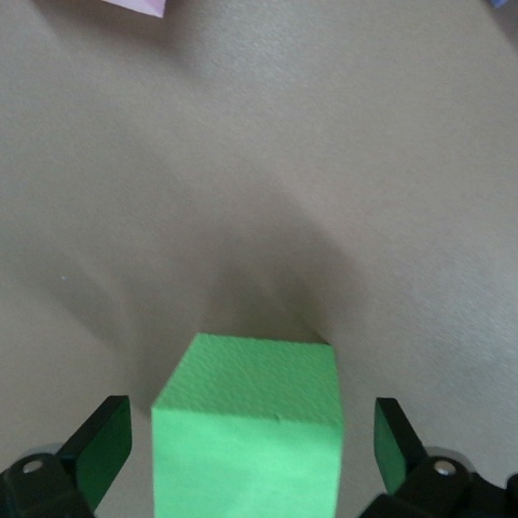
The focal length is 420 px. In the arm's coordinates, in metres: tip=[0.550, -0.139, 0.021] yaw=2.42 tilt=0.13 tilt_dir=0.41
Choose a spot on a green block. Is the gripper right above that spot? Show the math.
Green block: at (249, 433)
Where the gripper would land: (252, 421)
Error right in the image ~ 0.003 m
Error up in the image ~ 0.016 m, ignoring height (the point only appears below the landing spot because of the viewpoint)
Image right, in the arm's axes = (cos(yaw), sin(yaw)) = (cos(2.42), sin(2.42)) = (-0.751, 0.661)
Image up, in the arm's axes = (-sin(yaw), cos(yaw)) = (-0.661, -0.751)
Move = error right * image right + error up * image up = 0.003 * (-0.751, 0.661) + 0.016 * (-0.661, -0.751) = (-0.013, -0.010) m
New position = tip + move = (0.550, -0.139) + (-0.013, -0.010) = (0.537, -0.149) m
Length of the move = sqrt((-0.013)**2 + (-0.010)**2) = 0.016 m
Lined up (within 0.02 m)? 0.016 < 0.02, so yes
